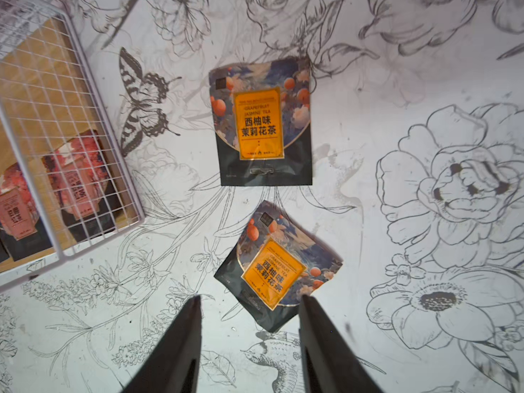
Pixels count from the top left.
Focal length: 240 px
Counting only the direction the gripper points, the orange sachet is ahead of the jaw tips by 3 in.
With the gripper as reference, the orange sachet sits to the right.
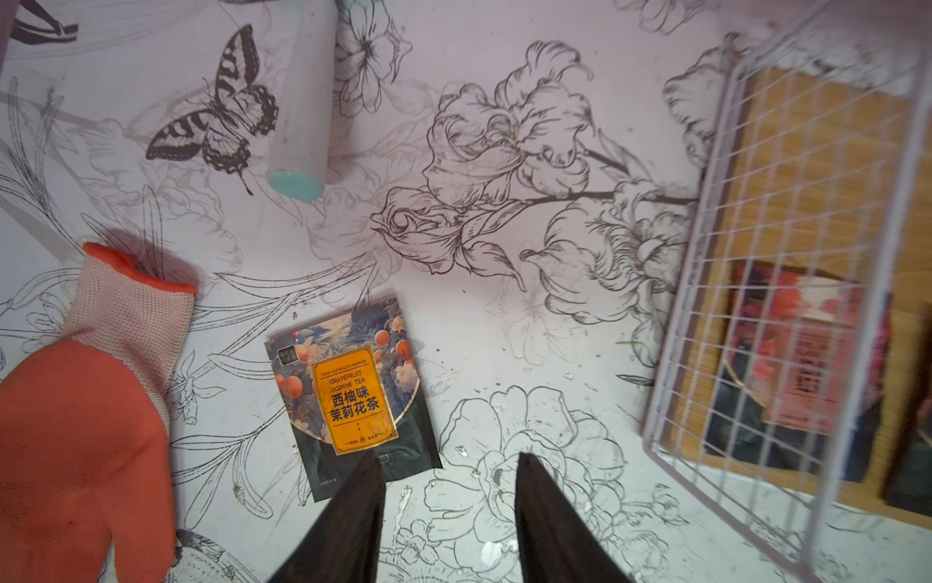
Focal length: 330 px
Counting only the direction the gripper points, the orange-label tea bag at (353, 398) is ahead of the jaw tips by 3 in.
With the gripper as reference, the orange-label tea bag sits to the left.
